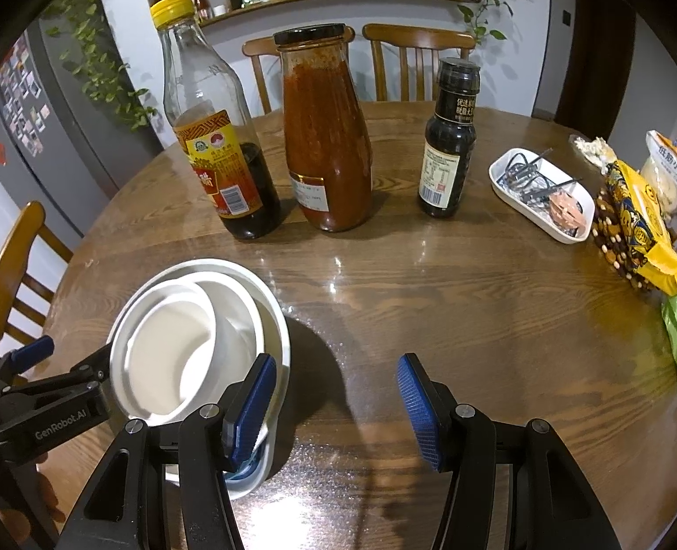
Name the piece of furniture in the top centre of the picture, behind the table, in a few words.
Wooden chairs
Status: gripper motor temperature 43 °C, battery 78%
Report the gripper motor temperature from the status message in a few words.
43 °C
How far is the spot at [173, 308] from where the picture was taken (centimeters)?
approx. 15 cm
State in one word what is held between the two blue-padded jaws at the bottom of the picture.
Nothing
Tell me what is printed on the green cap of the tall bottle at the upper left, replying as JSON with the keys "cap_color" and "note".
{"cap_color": "yellow", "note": "The tall bottle's cap is yellow, not green, and no print can be made out on it."}
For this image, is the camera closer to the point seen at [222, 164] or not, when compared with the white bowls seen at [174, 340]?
no
